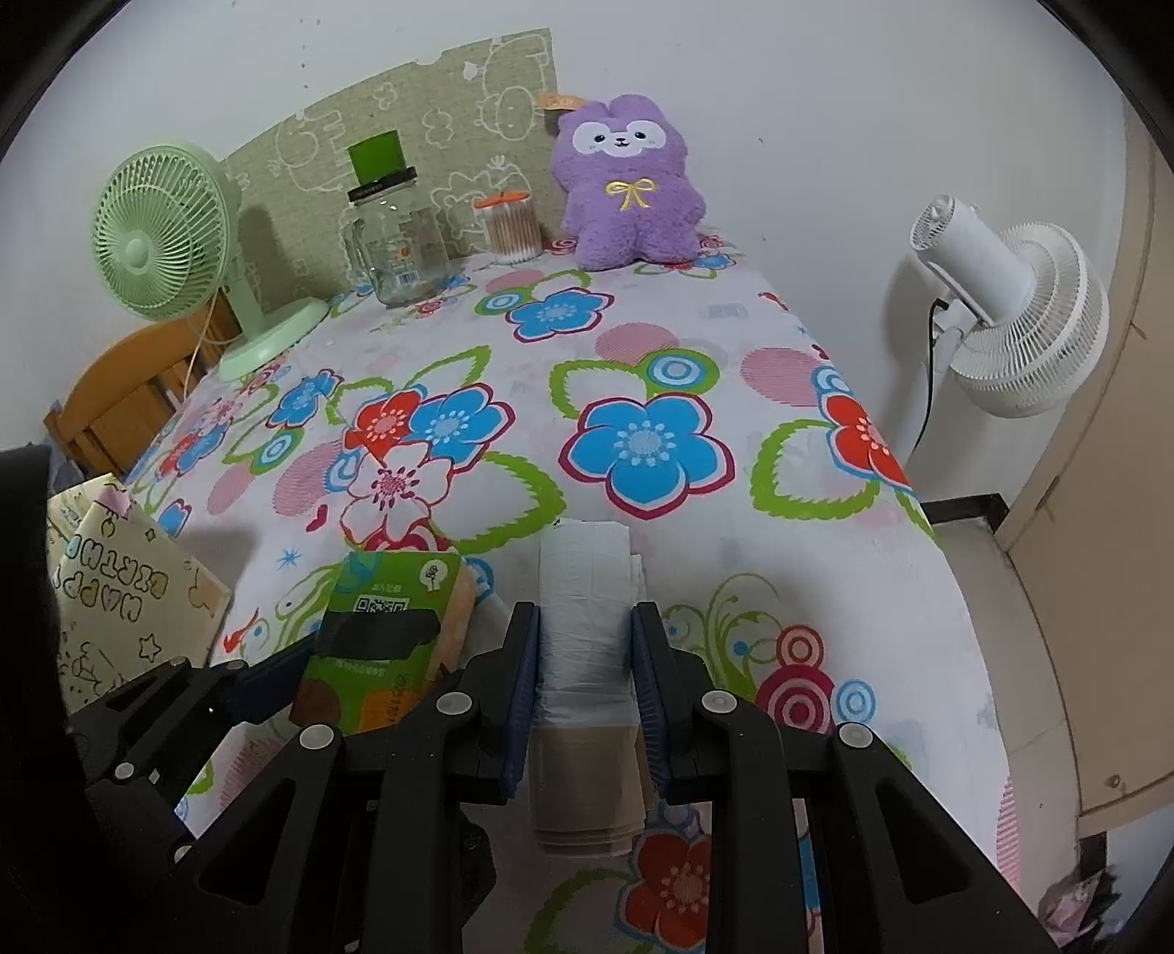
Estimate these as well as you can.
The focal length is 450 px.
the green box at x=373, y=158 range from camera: 30.0 centimeters
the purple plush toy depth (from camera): 32.7 centimeters
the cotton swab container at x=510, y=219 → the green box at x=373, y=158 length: 16.0 centimeters
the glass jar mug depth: 35.7 centimeters
